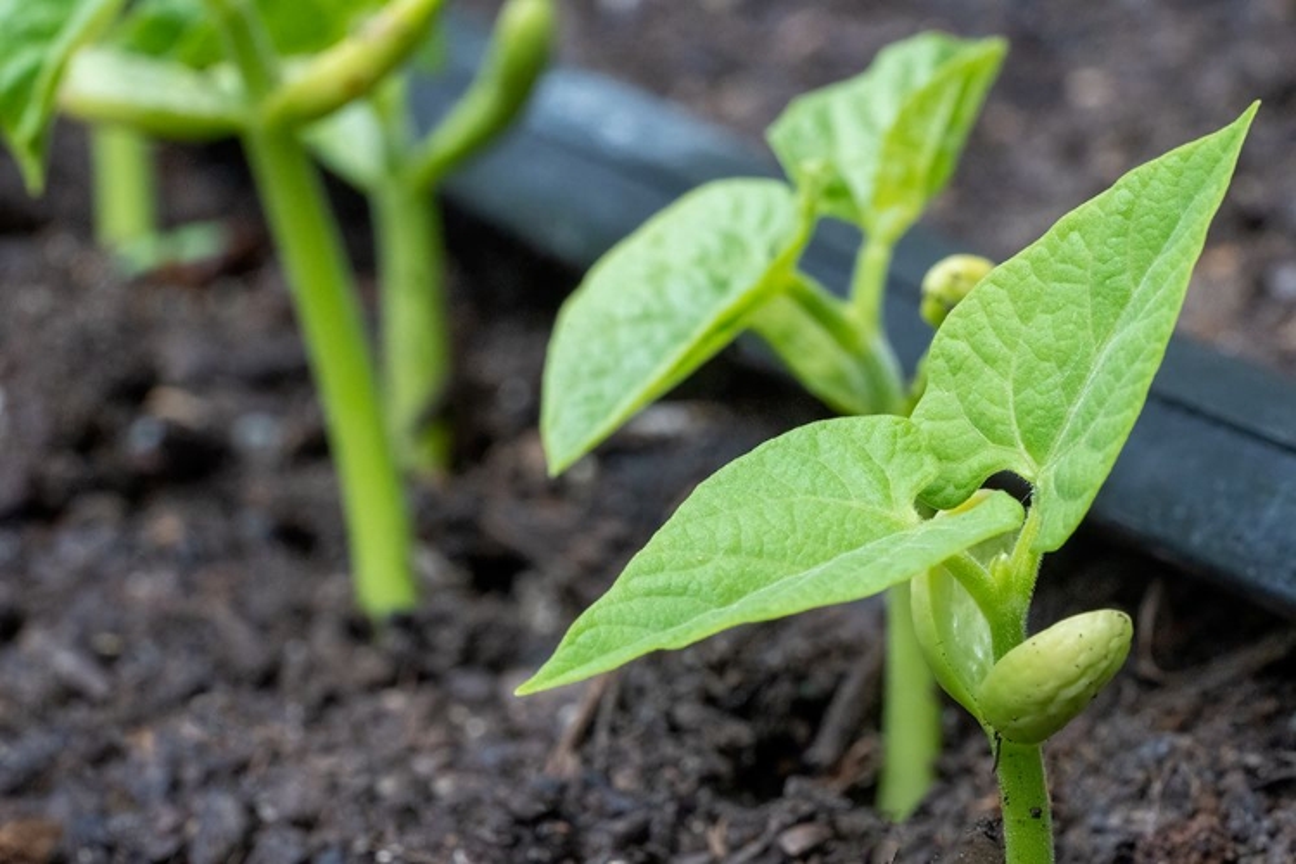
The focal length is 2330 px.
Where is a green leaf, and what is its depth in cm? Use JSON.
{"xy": [778, 541], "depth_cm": 20.1}
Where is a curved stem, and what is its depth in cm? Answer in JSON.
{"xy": [337, 368], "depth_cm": 31.1}
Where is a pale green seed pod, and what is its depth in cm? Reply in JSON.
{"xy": [1053, 676], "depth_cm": 20.0}
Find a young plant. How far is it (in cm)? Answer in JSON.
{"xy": [769, 296], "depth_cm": 24.6}
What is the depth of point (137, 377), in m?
0.40
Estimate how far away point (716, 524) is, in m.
0.20
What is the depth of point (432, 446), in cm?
38.4
